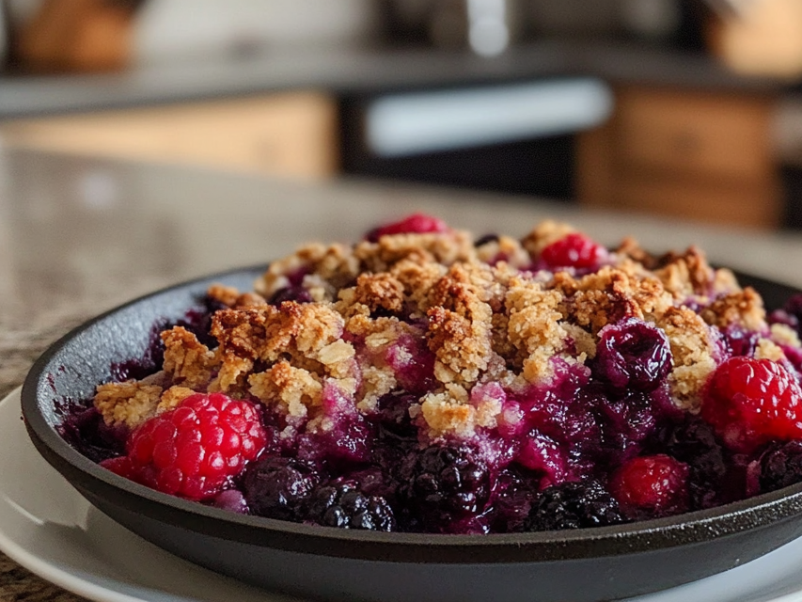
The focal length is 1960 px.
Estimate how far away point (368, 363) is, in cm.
38.1
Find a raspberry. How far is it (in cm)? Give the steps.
Position in the image: (195, 447)
Edges: (109, 468), (259, 423)
Apparent size = √((259 - 109)² + (468 - 423)²) = 157 px
Real size ≈ 2.8 cm
Distance = focal length × real size / apparent size = 1960 × 2.8 / 157 = 35.0 cm
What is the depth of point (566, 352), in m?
0.38
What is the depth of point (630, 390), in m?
0.38
